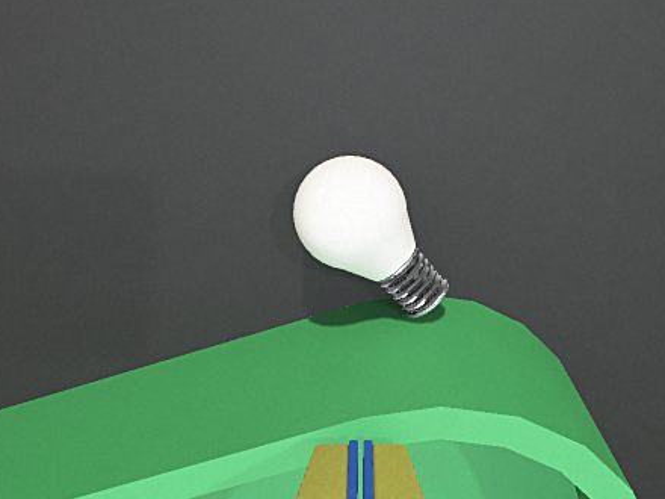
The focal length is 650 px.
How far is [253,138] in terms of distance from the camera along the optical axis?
0.144m

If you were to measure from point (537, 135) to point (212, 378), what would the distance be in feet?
0.294

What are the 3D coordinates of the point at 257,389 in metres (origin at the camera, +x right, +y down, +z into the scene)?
(-0.015, 0.029, 0.134)

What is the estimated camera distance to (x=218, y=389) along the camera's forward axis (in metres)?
0.140

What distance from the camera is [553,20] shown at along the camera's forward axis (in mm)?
132

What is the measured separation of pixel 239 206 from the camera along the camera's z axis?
0.490ft

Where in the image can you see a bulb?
(366, 230)

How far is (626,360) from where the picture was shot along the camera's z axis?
159mm

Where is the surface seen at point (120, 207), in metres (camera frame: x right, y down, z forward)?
(-0.048, -0.009, 0.151)

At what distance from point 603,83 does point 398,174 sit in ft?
0.157

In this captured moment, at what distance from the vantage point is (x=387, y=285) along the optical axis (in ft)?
0.451

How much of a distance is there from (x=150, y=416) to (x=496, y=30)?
0.108 m

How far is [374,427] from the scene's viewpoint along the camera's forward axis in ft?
0.369

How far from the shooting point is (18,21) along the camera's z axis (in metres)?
0.138
